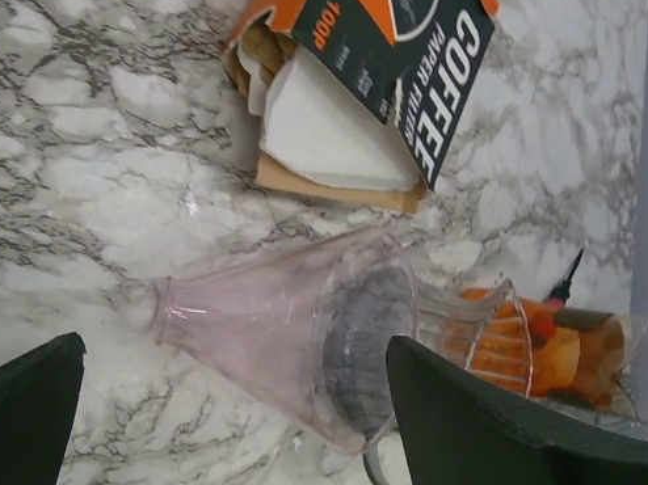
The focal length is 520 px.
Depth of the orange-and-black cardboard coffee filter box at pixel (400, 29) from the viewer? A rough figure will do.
27cm

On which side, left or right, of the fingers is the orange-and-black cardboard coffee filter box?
right

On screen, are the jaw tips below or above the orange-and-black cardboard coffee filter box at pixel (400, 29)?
below

